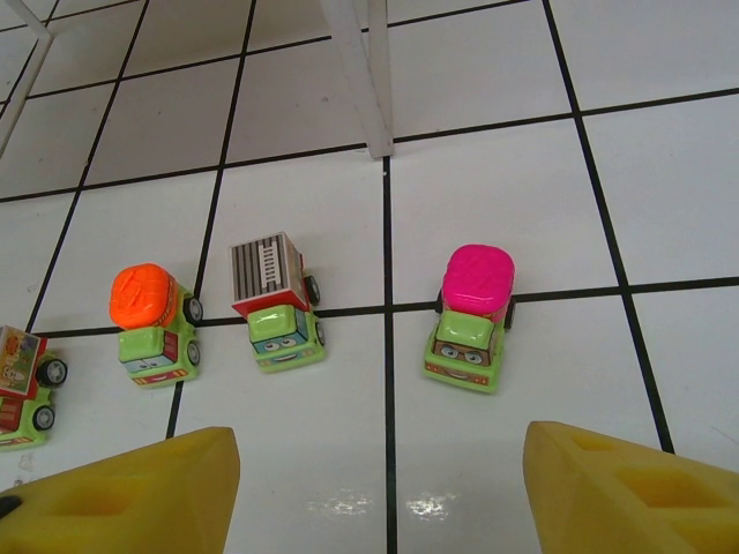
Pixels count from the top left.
Q: If this shot were displayed unmirrored, unlike a selfie preview, is the magenta-topped truck located at [471, 317] on the left or right of the striped truck located at [275, 302]?
A: right
Q: If this photo were flipped top-to-bottom, would the striped truck located at [275, 302] be to the left or right of the magenta-topped truck located at [471, 317]?
A: left
